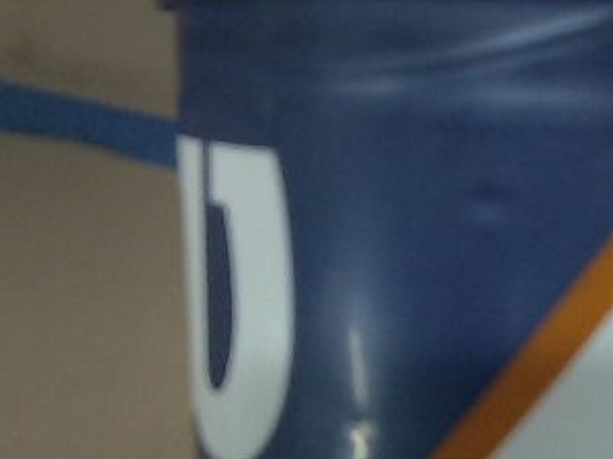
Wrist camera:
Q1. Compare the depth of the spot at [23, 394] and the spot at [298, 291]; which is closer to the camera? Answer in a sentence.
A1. It looks like the spot at [298, 291] is nearer.

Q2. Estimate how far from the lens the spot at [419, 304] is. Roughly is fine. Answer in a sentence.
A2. The camera is 8 centimetres from the spot at [419, 304].

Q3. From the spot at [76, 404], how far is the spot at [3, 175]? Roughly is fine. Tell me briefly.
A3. Around 5 centimetres, point to point.

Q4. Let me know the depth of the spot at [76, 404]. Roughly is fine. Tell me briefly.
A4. 21 centimetres.

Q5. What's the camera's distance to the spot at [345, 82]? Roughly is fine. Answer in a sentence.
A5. The depth is 8 centimetres.

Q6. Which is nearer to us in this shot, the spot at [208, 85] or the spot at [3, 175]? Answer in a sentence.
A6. The spot at [208, 85] is closer.

